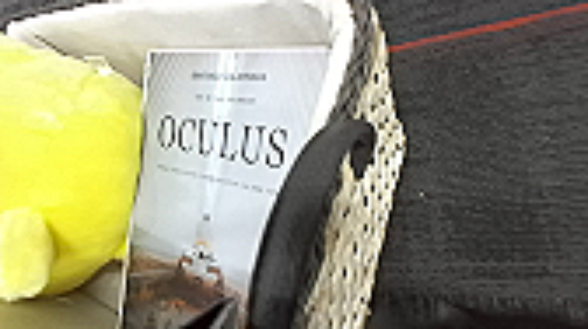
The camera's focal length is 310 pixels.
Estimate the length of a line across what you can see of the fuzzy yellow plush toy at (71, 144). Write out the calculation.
Real size ≈ 19.8 cm
Opposite edges: (71, 61), (71, 288)
Size in pixels = 288 - 61 = 227 px
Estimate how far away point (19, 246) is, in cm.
20.9
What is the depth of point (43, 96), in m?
0.222
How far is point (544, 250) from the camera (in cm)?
23.7
